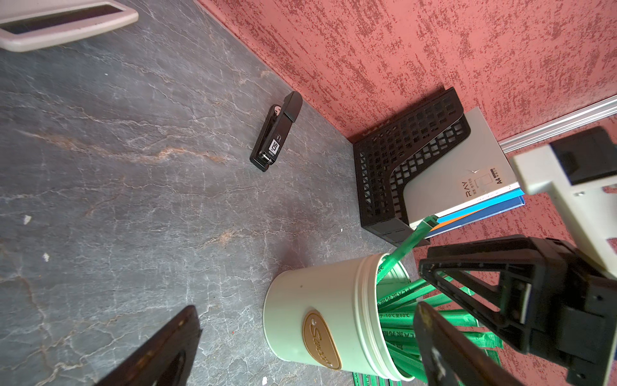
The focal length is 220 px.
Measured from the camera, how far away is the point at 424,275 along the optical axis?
19.8 cm

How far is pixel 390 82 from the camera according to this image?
52.4 cm

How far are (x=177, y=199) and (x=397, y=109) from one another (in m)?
0.571

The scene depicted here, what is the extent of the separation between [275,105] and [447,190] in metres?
0.424

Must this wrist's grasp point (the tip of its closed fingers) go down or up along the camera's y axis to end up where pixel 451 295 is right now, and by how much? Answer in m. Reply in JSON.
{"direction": "down", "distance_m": 0.035}

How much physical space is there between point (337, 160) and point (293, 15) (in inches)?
11.80

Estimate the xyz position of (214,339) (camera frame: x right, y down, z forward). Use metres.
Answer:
(-0.095, 0.144, 0.226)

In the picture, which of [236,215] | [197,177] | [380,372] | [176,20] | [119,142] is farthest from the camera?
[176,20]

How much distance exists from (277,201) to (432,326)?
0.955 ft

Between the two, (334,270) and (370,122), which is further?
(370,122)

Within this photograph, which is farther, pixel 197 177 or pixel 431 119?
pixel 431 119

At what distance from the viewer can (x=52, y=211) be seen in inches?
6.65

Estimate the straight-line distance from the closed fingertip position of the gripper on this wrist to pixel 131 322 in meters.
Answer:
0.180

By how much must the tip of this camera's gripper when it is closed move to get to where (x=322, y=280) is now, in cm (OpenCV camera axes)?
(1.8, 4.2, 14.4)

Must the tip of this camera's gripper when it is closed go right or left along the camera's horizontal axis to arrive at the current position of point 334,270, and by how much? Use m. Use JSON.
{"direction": "right", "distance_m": 0.031}

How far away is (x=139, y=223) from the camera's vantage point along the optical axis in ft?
0.683

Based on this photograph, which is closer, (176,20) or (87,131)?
(87,131)

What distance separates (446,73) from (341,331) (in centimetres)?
56.9

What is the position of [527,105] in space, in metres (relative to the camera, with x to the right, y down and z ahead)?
(0.611, -0.221, 0.597)

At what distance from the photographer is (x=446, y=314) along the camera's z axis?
224mm

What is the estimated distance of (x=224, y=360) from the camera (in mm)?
226

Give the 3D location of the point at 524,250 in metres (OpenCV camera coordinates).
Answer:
(0.162, 0.041, 0.161)

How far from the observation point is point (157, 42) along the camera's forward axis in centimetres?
28.1

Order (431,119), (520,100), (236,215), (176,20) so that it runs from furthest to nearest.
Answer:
1. (520,100)
2. (431,119)
3. (176,20)
4. (236,215)

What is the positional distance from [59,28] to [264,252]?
278mm

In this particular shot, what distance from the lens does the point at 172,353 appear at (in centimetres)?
7.7

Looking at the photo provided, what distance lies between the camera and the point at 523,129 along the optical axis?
68.6cm
